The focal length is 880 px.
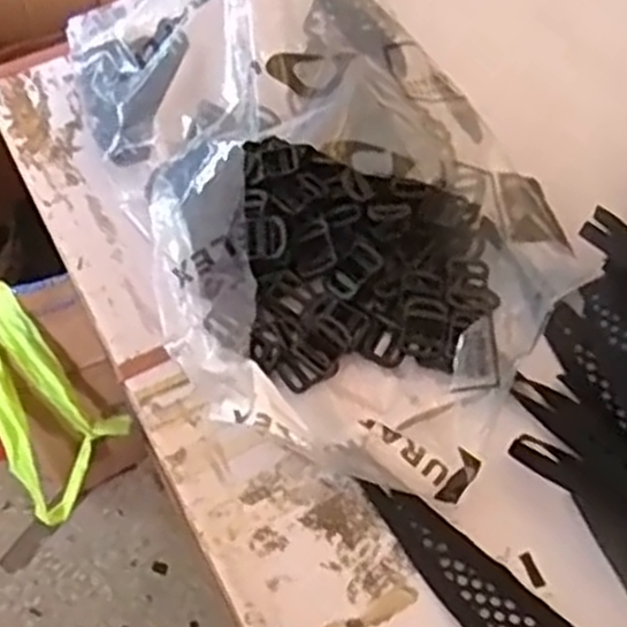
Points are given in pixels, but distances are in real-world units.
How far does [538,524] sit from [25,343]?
584 millimetres

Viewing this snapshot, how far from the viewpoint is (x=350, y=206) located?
54.1cm

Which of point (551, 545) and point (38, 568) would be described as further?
point (38, 568)

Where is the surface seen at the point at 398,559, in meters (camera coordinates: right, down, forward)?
(0.045, 0.131, 0.467)

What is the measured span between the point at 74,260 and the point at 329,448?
0.206 m

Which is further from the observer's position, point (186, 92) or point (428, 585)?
point (186, 92)

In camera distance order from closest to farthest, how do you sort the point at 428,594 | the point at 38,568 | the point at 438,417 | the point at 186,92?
the point at 428,594, the point at 438,417, the point at 186,92, the point at 38,568

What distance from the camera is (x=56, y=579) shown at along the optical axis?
46.35 inches

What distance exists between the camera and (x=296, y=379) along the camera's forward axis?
1.650 feet

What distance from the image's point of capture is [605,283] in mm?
519

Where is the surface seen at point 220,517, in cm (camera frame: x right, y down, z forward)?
(-5.1, 11.1, 47.6)

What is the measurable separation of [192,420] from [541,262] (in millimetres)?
219

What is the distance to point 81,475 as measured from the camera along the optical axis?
109.3cm

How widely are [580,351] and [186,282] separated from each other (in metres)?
0.235

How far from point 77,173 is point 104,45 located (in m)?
0.087

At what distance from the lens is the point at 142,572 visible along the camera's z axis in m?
1.189

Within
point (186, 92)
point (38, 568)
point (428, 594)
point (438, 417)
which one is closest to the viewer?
point (428, 594)

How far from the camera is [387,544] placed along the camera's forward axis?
18.53 inches

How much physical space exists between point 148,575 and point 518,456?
836 mm

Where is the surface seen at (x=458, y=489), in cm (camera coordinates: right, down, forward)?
(7.8, 9.5, 47.2)

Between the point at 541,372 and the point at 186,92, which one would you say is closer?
the point at 541,372

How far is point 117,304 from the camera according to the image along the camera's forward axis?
0.547 m

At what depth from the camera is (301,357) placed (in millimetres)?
506
